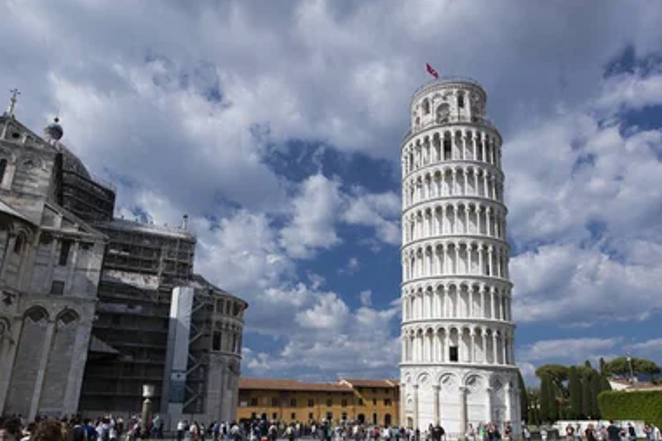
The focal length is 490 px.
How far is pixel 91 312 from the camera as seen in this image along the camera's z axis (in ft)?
114

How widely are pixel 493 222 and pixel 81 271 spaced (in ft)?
134

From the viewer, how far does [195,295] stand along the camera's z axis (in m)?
48.9

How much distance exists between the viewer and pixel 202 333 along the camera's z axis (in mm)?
49595

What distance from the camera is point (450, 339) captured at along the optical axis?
4960cm

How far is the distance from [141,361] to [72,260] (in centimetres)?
1373

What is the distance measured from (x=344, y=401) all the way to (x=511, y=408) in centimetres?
3496

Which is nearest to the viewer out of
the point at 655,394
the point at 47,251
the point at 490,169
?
the point at 47,251

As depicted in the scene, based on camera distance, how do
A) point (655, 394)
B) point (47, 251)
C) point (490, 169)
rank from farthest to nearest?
point (490, 169), point (655, 394), point (47, 251)

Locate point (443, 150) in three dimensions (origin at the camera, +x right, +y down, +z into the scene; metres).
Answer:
(12.91, -7.82, 57.70)

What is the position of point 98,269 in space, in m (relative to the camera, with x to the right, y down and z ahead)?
(-17.46, 3.74, 36.23)

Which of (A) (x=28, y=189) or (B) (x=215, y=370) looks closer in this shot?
(A) (x=28, y=189)

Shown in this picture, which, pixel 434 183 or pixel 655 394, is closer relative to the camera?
pixel 655 394

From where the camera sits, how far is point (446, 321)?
49.8 meters

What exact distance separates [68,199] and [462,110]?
44.7 m

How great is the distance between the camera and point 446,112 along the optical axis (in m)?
59.6

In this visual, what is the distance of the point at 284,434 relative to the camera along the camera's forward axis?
47.0m

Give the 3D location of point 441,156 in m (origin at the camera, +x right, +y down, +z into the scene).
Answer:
(12.65, -7.18, 57.36)

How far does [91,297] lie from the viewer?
35.1 metres

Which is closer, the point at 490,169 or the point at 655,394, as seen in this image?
the point at 655,394

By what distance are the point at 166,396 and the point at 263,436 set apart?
1471 cm

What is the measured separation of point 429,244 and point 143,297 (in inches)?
1181

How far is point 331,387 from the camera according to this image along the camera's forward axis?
77.9 meters
